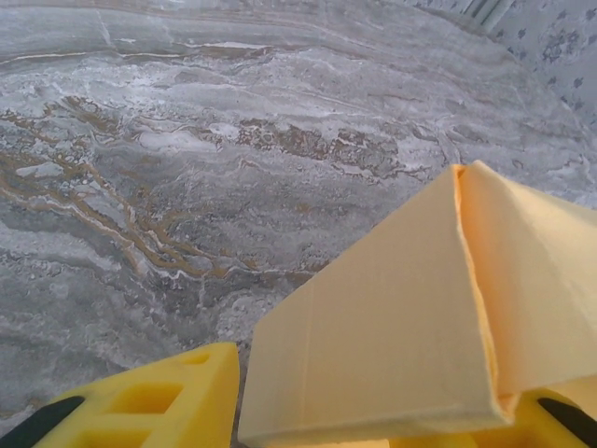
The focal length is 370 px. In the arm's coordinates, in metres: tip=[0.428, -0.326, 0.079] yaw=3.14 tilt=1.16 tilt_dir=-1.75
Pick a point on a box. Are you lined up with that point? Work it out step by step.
Box: at (393, 317)
Where the gripper would land if lowered vertically: (308, 362)
Error right in the image ≈ 0.001 m
Error up in the image ≈ -0.004 m
Image right, in the arm's axes = (cos(yaw), sin(yaw)) = (cos(3.14), sin(3.14)) = (-1.000, 0.002)
Image up, in the arm's axes = (-sin(yaw), cos(yaw)) = (-0.002, -1.000)
Move = error right × image right + error up × image up = 0.001 × (-1.000, 0.002) + (-0.004) × (-0.002, -1.000) = (-0.001, 0.004) m
New position = tip + move = (0.428, -0.326) + (-0.001, 0.004) = (0.427, -0.322) m
Distance to move = √((-0.001)² + 0.004²) = 0.004 m
Lined up (within 0.02 m)? 0.004 < 0.02, so yes
